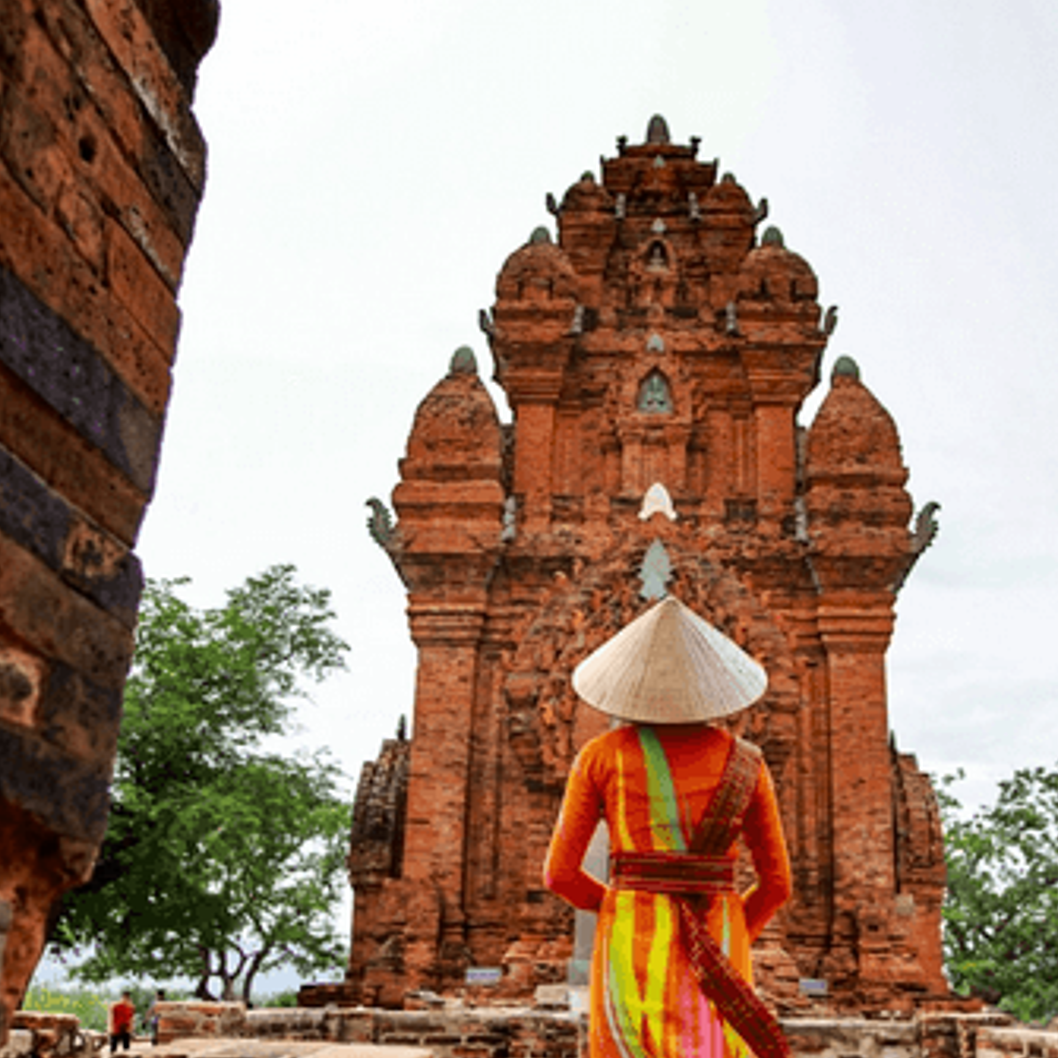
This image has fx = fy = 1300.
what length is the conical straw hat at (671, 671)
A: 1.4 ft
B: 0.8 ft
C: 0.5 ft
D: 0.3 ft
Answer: A
